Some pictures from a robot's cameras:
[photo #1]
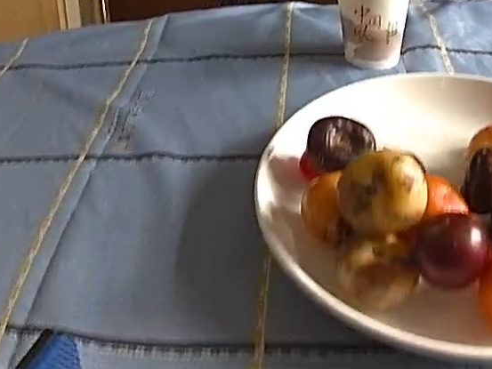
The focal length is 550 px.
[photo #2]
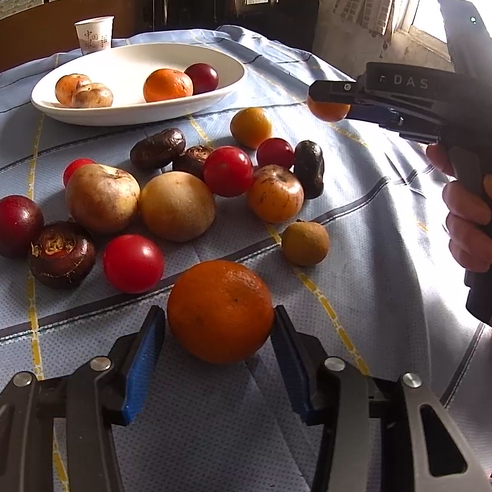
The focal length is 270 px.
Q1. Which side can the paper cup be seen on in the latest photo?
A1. left

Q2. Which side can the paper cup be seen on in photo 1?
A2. right

